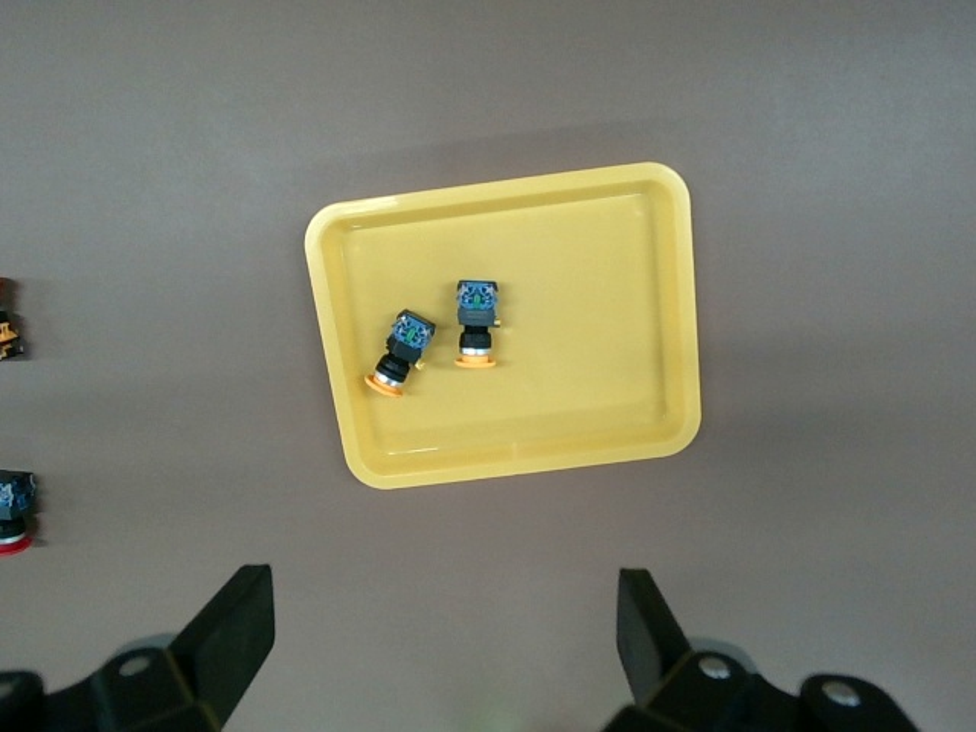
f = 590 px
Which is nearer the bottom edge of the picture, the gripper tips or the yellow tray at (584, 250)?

The gripper tips.

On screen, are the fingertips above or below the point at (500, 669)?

Above.

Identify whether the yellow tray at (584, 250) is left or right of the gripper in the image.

Right.

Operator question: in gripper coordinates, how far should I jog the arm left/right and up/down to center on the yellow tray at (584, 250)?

Right: 9.9 centimetres; up: 12.3 centimetres.

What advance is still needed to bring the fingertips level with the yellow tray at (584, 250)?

39.0 centimetres.

